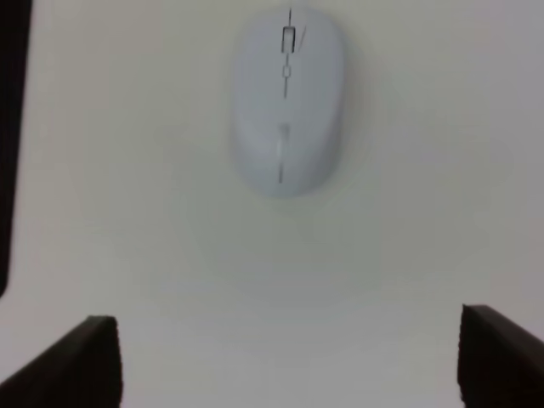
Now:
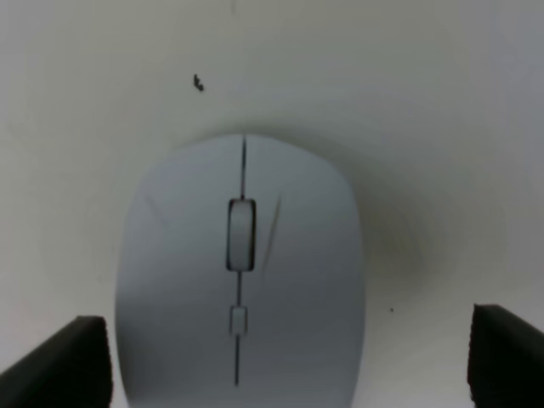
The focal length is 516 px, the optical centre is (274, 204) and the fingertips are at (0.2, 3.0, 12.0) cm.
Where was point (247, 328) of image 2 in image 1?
[290, 74]
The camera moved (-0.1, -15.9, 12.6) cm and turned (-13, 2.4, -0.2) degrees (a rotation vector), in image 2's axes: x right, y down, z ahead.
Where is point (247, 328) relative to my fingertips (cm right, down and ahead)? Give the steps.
In image 1: (290, 74)
Lens distortion: small
Corrected for the turn = (290, 74) rotated by (13, -2.4, 0.2) degrees = (269, -60)
Shift in y = -60 - 328 = -388 px
Pixels from centre = -60 - 204 = -264 px
Depth = (focal length × move down - pixels from centre × move ahead) / shift = (516 × (-15.9) - (-264) × 12.6) / (-388) = (-8204.4 - (-3326.4)) / (-388) = -4878 / (-388) = 12.6 cm
Right of the camera = (x - centre x) × depth / focal length = (247 - 274) × 12.6 / 516 = -0.7 cm
Down from the camera = (y - centre y) × depth / focal length = (328 - 204) × 12.6 / 516 = 3.0 cm
Offset = (right, down, depth) - fingertips = (-0.7, 3.0, 12.6) - (0.2, 3.0, 12.0) = (-0.9, 0.0, 0.6) cm
Would closing now pinch that exact spot? maybe
